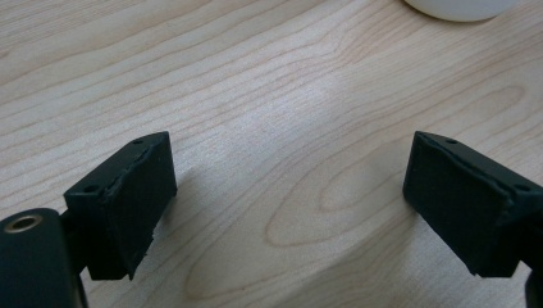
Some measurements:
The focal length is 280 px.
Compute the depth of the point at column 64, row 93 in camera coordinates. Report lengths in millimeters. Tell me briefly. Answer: About 117 mm from the camera.
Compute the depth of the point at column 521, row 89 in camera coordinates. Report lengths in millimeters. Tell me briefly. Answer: About 121 mm from the camera.
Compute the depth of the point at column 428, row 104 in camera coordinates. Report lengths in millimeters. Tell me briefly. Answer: About 117 mm from the camera.
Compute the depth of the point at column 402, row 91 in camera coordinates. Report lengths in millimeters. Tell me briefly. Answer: About 119 mm from the camera.
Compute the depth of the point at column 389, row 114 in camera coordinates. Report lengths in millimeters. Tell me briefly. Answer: About 114 mm from the camera.
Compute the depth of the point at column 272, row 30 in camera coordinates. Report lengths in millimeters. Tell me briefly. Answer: About 132 mm from the camera.
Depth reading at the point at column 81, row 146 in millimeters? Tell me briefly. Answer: Roughly 107 mm.
